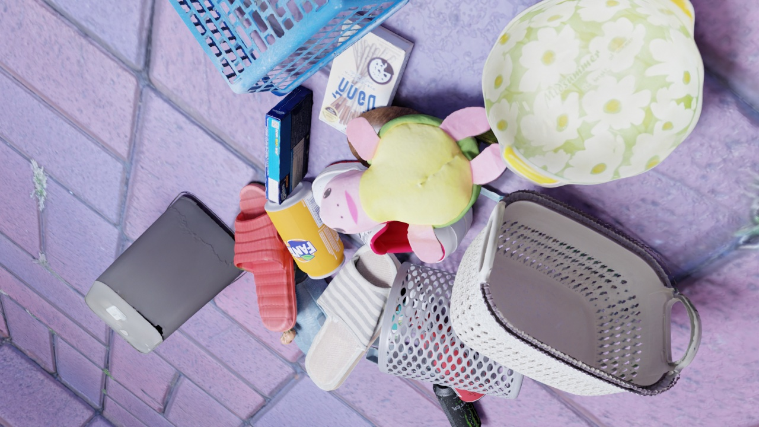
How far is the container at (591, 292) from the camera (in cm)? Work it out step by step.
Edges: (465, 252), (693, 360)
True size parallel to the image plane ≈ 28.2 cm
Size in the image = √((693 - 465)² + (360 - 252)²) = 252 px
Focal length ≈ 540 px
Distance from the camera = focal length × true size / size in the image = 540 × 28.2 / 252 = 60.4 cm
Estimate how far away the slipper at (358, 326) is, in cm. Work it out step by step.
Edges: (369, 247), (325, 390)
True size parallel to the image plane ≈ 23.6 cm
Size in the image = √((369 - 325)² + (390 - 247)²) = 150 px
Distance from the camera = focal length × true size / size in the image = 540 × 23.6 / 150 = 85.0 cm
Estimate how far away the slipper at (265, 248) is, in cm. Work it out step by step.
Edges: (240, 192), (292, 328)
True size parallel to the image plane ≈ 23.4 cm
Size in the image = √((292 - 240)² + (328 - 192)²) = 146 px
Distance from the camera = focal length × true size / size in the image = 540 × 23.4 / 146 = 86.5 cm
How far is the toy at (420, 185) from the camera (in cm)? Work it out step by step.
Edges: (317, 176), (500, 176)
True size parallel to the image plane ≈ 21.1 cm
Size in the image = 500 - 317 = 183 px
Distance from the camera = focal length × true size / size in the image = 540 × 21.1 / 183 = 62.3 cm
